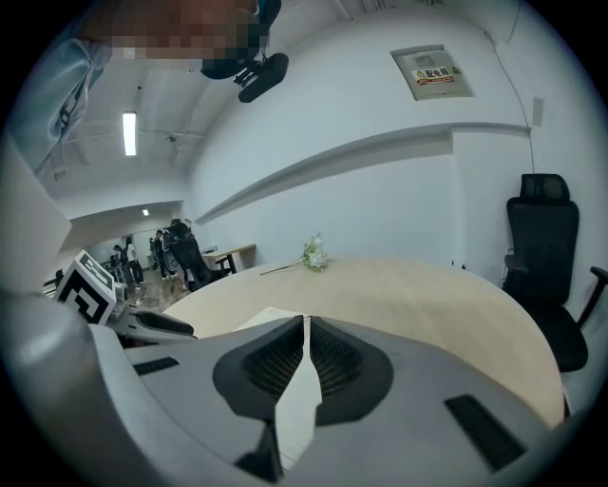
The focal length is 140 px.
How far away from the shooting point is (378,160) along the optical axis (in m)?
0.945

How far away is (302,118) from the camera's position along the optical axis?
1046mm

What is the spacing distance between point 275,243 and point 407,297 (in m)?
1.614

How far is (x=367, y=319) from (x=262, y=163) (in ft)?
5.450

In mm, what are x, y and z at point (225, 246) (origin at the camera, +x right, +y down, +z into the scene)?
(-1610, 72, 2578)

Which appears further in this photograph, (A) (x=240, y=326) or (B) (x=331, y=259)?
(B) (x=331, y=259)

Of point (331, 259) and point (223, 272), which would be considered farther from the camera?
point (223, 272)

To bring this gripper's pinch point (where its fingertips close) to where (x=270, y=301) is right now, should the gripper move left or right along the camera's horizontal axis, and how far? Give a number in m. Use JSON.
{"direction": "left", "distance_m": 0.099}

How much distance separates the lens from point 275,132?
4.069 feet

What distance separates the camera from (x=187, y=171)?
300.6 centimetres

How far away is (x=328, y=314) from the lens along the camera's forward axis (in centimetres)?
29.9

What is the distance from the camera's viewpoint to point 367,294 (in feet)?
1.162

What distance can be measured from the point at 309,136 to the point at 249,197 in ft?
3.878

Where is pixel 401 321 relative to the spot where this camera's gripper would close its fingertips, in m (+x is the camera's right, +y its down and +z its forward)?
(0.188, 0.100, 0.123)

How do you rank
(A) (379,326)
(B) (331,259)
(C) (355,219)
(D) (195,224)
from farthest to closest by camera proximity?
(D) (195,224), (C) (355,219), (B) (331,259), (A) (379,326)

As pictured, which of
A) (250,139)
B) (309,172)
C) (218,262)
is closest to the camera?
(309,172)

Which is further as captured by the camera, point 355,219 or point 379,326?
point 355,219

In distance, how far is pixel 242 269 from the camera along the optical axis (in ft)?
7.870

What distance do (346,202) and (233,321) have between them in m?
1.134

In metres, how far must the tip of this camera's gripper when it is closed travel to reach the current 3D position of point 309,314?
0.230

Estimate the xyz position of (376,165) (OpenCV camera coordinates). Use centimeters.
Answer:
(52.4, -59.1, 96.4)

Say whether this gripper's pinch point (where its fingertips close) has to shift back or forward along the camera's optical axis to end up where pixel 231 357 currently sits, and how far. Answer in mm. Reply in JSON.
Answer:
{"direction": "back", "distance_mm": 55}

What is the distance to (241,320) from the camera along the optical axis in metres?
0.301

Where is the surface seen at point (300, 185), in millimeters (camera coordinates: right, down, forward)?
(-75, -581, 1377)

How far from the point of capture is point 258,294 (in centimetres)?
43.1

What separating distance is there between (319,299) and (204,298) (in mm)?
406

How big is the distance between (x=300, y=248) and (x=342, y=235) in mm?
507
